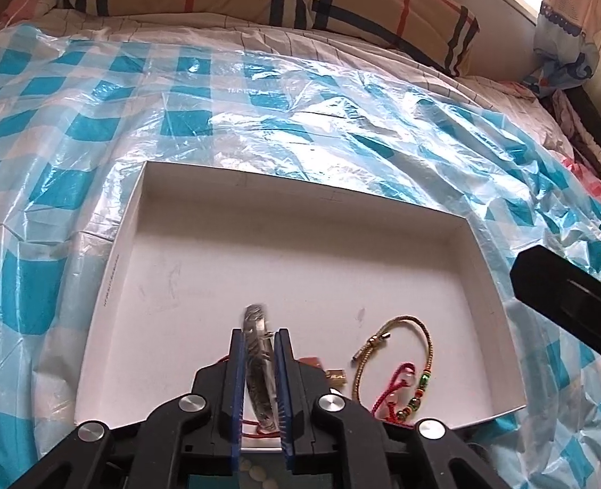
the point at (366, 100) distance from viewpoint: 51.1 cm
viewer distance to the point at (161, 58): 46.2 cm
sensor-to-point at (228, 261) distance: 22.2 cm
